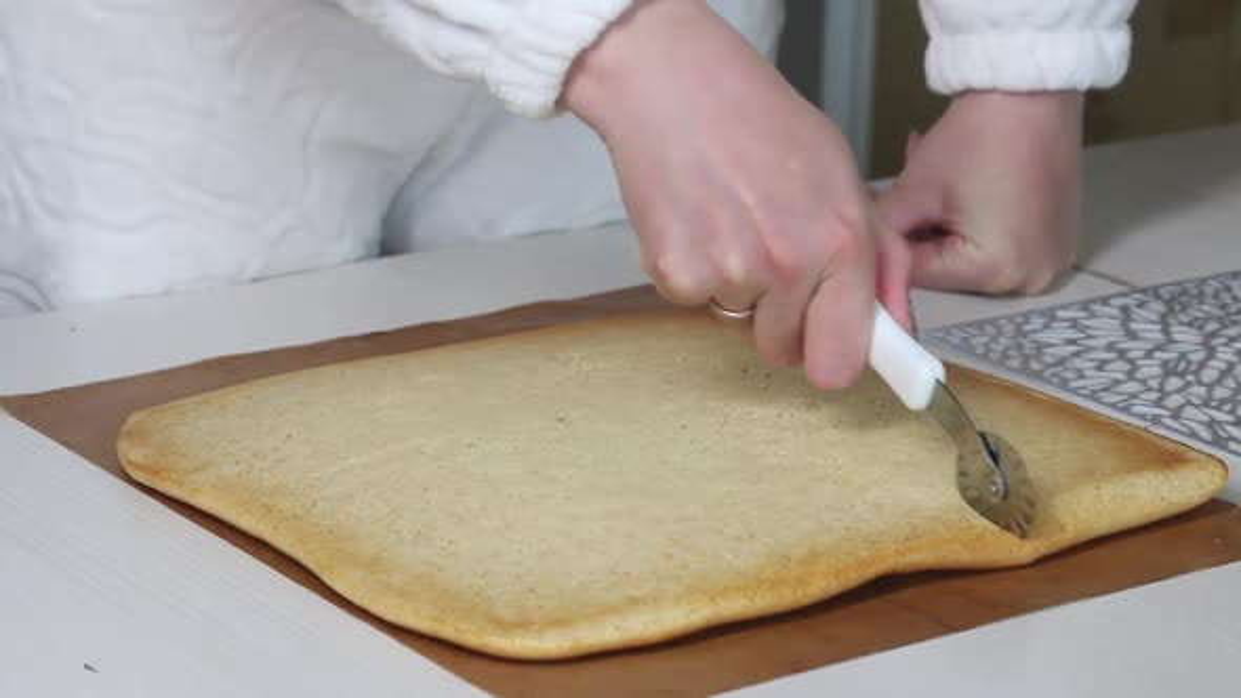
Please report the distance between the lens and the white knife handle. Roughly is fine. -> 1.3 metres
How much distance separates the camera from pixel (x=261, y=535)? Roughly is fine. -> 1.3 metres
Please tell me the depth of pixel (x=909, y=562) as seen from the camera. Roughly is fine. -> 1.2 metres
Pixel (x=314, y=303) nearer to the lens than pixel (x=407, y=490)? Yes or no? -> no
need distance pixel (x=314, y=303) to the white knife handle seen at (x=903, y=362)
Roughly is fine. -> 0.5 metres
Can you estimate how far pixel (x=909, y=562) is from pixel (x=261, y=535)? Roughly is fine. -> 0.3 metres
